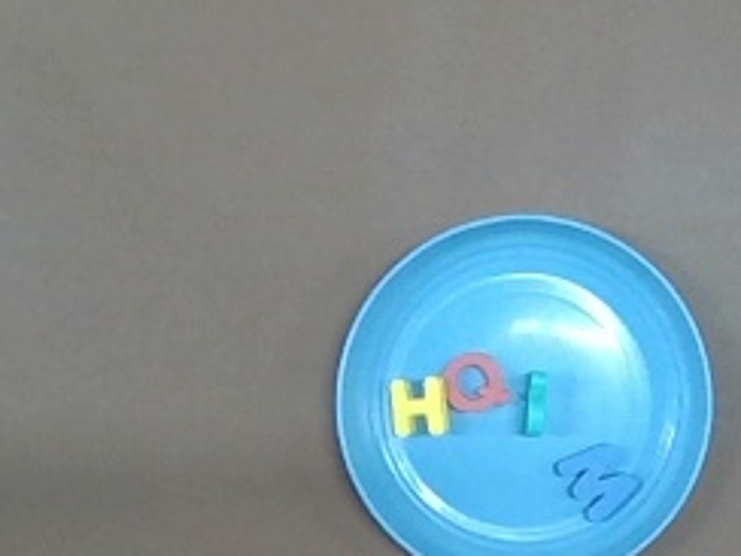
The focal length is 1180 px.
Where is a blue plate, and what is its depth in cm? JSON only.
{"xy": [523, 369], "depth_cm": 63.5}
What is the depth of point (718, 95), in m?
0.64
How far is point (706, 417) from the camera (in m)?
0.61
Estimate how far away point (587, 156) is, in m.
0.64
